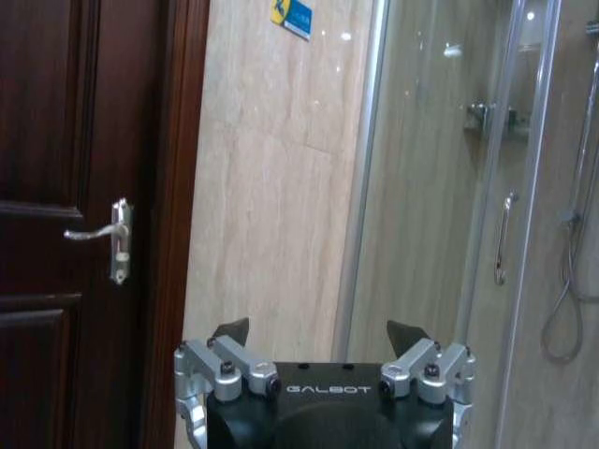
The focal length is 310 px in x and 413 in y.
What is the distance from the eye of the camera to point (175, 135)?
0.651m

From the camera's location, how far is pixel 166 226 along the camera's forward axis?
0.655m

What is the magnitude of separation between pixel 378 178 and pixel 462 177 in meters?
0.248

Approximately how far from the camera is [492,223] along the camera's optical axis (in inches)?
27.03

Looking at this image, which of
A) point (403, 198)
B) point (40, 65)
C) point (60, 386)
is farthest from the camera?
point (403, 198)

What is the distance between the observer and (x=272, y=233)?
32.58 inches

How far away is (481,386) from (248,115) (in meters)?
0.738

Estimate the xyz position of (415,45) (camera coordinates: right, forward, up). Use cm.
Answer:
(32.1, 87.1, 38.5)

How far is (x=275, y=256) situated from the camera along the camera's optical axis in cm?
83.9

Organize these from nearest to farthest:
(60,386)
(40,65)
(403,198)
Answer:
(40,65) < (60,386) < (403,198)

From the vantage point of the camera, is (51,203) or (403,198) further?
(403,198)

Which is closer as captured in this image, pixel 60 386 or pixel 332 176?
pixel 60 386

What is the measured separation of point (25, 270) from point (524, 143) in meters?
1.069

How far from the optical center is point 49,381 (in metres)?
0.658

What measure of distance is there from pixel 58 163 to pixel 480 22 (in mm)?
990

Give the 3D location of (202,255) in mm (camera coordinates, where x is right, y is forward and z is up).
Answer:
(-238, 723, -56)

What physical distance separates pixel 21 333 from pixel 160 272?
0.941 feet

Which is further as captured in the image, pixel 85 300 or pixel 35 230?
pixel 85 300

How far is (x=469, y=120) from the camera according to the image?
2.435 feet

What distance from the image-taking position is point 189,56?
65.1cm

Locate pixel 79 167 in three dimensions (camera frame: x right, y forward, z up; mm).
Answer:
(-481, 651, 91)

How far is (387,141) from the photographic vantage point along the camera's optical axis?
0.912 m

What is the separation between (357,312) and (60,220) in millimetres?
782
